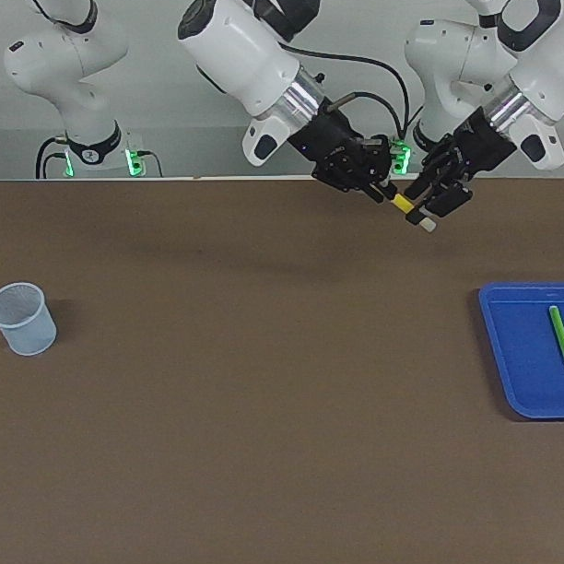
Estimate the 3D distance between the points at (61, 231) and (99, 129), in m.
0.267
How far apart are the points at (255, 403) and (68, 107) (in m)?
0.732
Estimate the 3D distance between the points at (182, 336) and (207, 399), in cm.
13.2
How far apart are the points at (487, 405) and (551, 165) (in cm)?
42.9
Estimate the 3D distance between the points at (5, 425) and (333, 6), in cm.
135.1
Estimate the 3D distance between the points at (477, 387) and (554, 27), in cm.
56.4
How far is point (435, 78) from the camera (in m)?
1.176
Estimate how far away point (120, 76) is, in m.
1.747
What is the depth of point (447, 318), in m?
1.043
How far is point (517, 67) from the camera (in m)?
0.682
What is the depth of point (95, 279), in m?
1.080
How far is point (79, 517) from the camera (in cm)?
83.3
